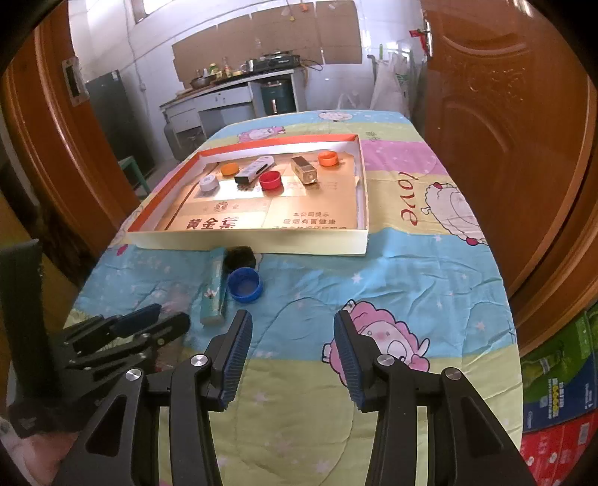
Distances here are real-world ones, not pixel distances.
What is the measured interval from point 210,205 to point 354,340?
0.273 metres

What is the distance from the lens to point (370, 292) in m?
0.181

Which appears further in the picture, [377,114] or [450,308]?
[377,114]

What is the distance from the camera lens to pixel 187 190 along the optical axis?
34.4cm

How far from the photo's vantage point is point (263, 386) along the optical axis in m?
0.145

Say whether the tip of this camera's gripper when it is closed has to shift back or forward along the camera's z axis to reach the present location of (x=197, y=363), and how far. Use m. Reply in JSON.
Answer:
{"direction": "back", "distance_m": 0.056}

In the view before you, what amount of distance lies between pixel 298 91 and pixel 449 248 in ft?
5.547

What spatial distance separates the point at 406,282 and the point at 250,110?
2.058m

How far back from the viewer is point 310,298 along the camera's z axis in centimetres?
18.6

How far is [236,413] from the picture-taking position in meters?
0.133

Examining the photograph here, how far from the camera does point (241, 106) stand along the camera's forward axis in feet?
5.538

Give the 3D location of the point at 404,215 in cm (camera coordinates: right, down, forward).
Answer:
(12.2, -4.5, 23.3)

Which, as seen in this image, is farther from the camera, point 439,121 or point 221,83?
point 221,83

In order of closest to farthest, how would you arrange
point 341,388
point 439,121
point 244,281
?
point 341,388 < point 244,281 < point 439,121

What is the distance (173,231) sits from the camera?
22.8cm

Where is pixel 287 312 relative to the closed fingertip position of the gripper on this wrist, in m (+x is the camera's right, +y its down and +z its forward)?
(-0.007, 0.009, 0.052)

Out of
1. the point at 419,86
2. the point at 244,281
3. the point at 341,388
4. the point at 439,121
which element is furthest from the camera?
the point at 419,86

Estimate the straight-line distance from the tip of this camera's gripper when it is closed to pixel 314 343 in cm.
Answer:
4.4

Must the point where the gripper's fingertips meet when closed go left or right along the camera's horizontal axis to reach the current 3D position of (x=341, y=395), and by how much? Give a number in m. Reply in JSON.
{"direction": "right", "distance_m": 0.030}

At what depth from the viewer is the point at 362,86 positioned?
151.7 centimetres

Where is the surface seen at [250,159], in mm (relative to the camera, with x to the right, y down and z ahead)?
(-80, -173, 382)

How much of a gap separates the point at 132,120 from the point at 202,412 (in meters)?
3.083

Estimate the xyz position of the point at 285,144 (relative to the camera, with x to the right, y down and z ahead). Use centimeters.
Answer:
(-1.6, -18.8, 35.8)

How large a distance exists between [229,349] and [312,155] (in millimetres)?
339

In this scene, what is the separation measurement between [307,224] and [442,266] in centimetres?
14.4

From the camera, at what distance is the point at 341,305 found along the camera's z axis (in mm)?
178

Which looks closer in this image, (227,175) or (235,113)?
(227,175)
